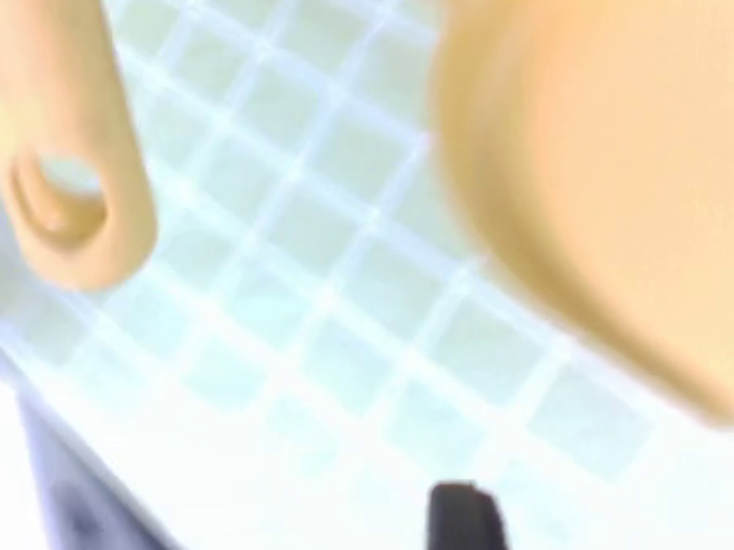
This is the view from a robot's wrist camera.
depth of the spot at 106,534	480 millimetres
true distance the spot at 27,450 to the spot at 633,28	354 millimetres
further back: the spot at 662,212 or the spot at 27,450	the spot at 27,450
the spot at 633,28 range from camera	391 millimetres
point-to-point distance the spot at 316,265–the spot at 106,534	170 millimetres
